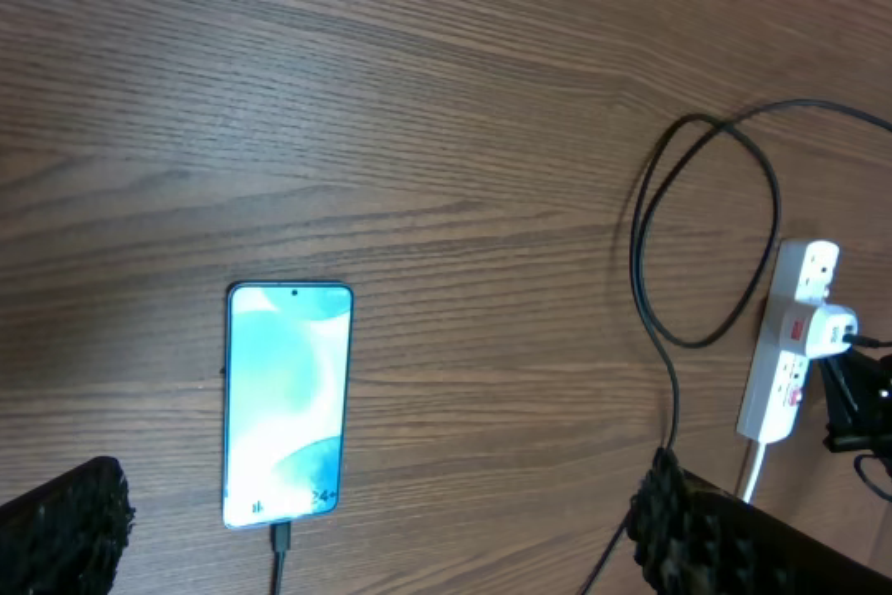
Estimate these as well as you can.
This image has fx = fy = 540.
Operator: Suppose a depth sensor read the white power strip as exactly as far away as the phone, and the reading for the phone was accurate. Was the reading for the white power strip too high or too low?
Robot: too low
Operator: Suppose a depth-based mist overlay is applied to the picture. Which of the phone or the white power strip would be hidden less by the mist?
Robot: the phone
Operator: If the white power strip were in the middle of the frame, which direction, right or left, would the camera turn to put the phone there instead?
Robot: left
Operator: Looking at this photo directly, which side of the picture is the white power strip on, right or left?
Robot: right
